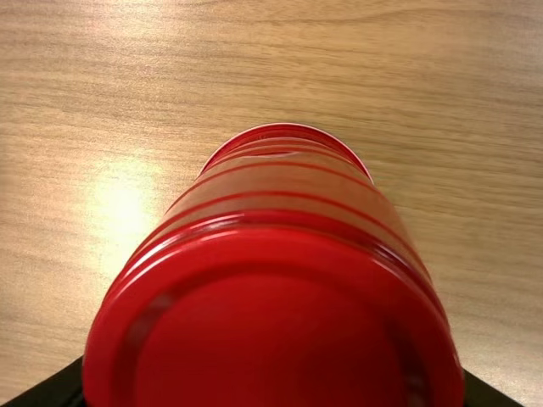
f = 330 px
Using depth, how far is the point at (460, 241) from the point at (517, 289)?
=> ~1.6in
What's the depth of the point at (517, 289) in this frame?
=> Maybe 6.5in.
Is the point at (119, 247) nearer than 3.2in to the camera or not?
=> No.
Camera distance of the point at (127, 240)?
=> Its depth is about 6.7in.
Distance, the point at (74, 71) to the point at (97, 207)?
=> It's about 2.6in.
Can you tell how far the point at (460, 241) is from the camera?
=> Close to 6.3in.
